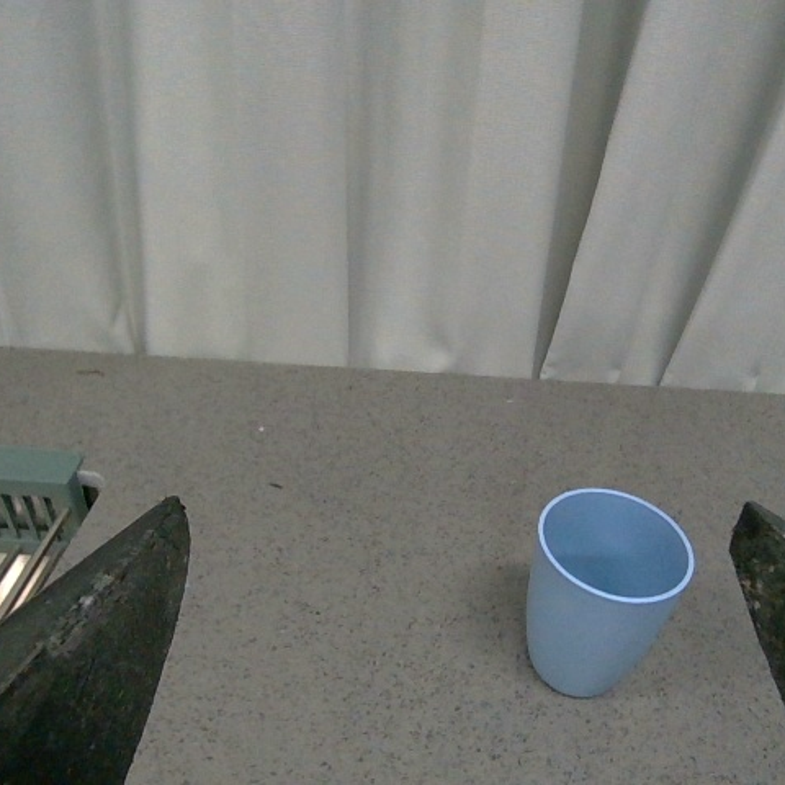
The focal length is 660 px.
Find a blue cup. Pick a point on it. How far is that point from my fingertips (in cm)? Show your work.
Where the fingertips would meet: at (460, 521), depth ≈ 10.2 cm
Blue cup: at (612, 571), depth ≈ 38.5 cm
Forward = object depth - fingertip depth = 38.5 - 10.2 = 28.3 cm
Right of the fingertips ≈ 11.9 cm
Down from the fingertips ≈ 8.1 cm
Distance = √(forward² + right² + down²) = √(28.3² + 11.9² + 8.1²) = 31.8 cm
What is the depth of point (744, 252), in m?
0.573
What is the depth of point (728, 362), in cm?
65.6
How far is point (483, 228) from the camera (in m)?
0.573
